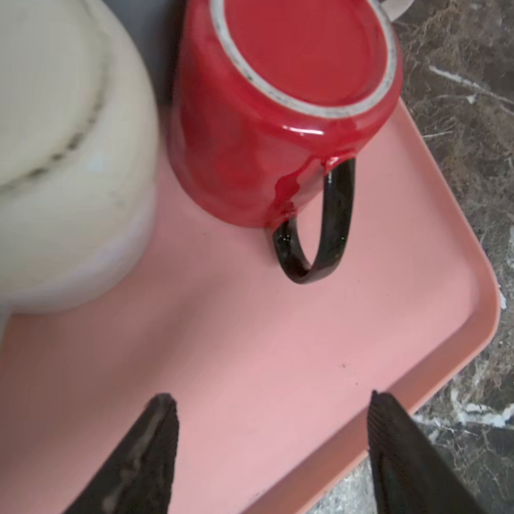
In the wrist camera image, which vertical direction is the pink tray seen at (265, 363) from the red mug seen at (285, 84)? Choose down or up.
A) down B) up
A

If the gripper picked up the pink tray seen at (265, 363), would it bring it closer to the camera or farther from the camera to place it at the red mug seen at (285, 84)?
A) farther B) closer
B

